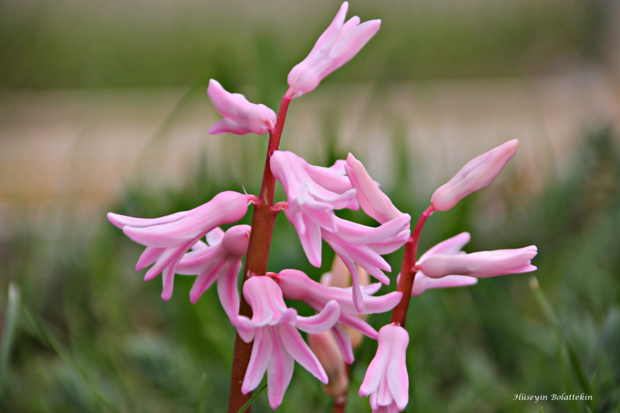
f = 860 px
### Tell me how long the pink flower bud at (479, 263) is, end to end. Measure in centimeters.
2.2 cm.

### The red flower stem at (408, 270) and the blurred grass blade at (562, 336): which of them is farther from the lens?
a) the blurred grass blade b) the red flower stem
a

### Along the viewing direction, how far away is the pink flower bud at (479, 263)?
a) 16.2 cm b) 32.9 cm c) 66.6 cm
a

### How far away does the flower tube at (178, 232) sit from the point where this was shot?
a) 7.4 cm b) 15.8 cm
b

